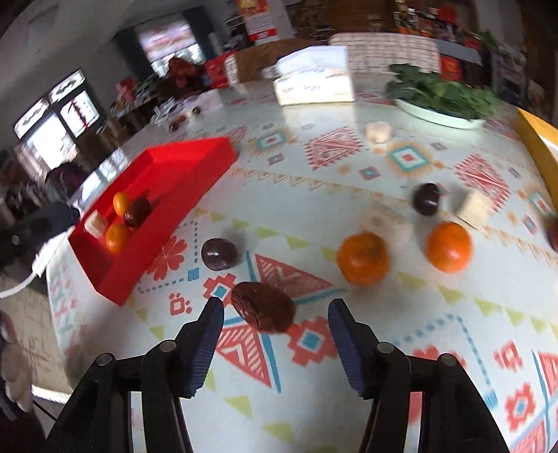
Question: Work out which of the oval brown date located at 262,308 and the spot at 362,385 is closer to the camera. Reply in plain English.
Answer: Of the oval brown date located at 262,308 and the spot at 362,385, the camera is closer to the spot at 362,385.

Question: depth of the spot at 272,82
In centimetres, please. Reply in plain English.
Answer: From where the picture was taken, the spot at 272,82 is about 60.2 centimetres away.

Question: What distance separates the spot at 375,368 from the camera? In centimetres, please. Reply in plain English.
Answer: The z-distance from the camera to the spot at 375,368 is 6.0 centimetres.

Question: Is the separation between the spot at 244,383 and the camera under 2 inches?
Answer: No.

